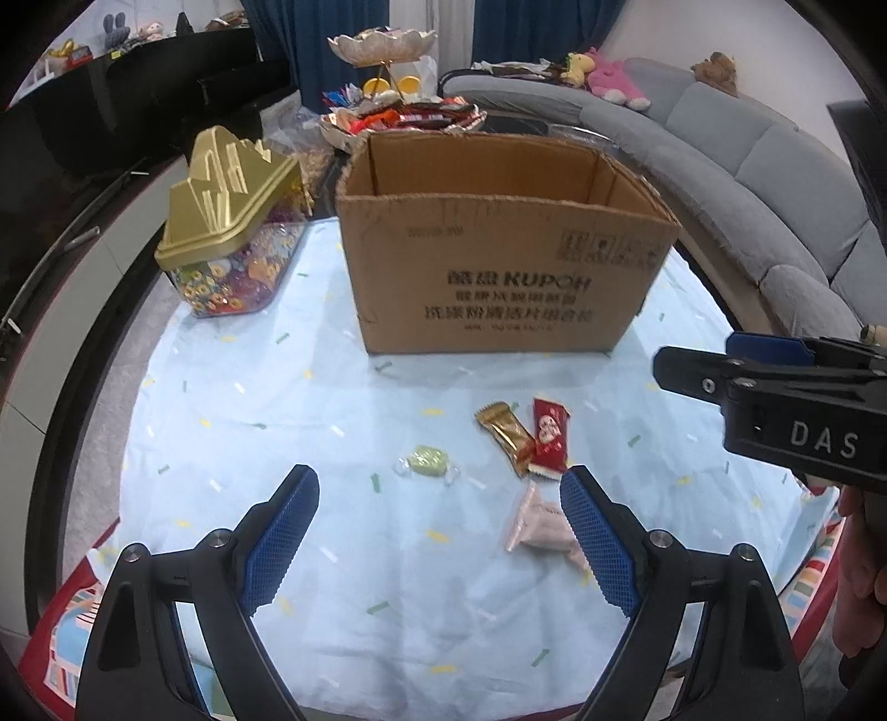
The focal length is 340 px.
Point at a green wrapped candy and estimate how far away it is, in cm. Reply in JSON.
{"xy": [426, 461], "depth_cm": 23.6}
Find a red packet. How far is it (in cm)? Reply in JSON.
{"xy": [550, 436], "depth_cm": 23.2}
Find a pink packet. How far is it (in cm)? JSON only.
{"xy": [535, 527], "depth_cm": 19.1}
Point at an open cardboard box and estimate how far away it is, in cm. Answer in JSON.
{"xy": [499, 267], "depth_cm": 21.4}
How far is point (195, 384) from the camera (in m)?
0.276
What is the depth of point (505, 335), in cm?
27.6
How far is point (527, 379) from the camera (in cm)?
28.3
